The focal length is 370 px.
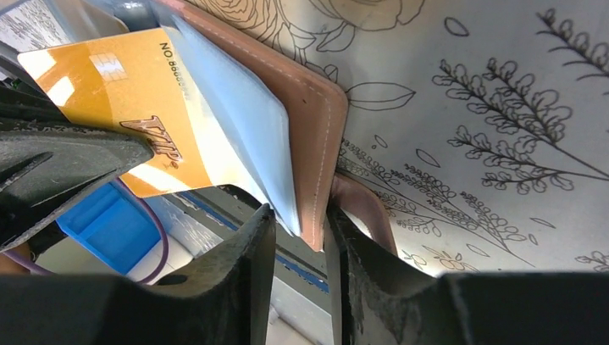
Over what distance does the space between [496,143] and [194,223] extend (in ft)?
1.195

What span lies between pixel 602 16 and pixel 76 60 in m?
0.139

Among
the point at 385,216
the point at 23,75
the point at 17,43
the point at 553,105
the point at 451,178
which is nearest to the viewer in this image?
the point at 553,105

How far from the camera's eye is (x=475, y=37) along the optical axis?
0.204 ft

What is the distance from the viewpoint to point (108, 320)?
3.2cm

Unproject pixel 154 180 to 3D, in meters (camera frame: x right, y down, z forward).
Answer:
(-0.070, 0.004, 0.171)

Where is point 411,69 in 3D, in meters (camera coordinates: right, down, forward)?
(0.022, -0.021, 0.075)

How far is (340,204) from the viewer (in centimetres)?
13.2

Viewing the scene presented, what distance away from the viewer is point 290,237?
0.722ft

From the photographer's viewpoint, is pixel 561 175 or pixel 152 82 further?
pixel 152 82

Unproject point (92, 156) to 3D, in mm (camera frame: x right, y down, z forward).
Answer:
(-85, -6, 145)

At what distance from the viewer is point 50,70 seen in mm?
124

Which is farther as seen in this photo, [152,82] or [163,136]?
[163,136]

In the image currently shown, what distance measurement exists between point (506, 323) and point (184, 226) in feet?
1.603

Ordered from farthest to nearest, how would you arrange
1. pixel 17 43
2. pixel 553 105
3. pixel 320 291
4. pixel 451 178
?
pixel 17 43 → pixel 320 291 → pixel 451 178 → pixel 553 105

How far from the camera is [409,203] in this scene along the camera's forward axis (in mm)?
112

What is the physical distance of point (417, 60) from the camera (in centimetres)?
7.3

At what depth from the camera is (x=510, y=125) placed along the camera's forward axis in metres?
0.071

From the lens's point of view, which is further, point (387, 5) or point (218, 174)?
point (218, 174)

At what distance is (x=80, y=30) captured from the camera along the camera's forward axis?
0.541 feet

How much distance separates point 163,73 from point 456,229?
4.24 inches

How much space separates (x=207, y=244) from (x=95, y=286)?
0.463 metres

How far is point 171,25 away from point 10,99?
0.247ft
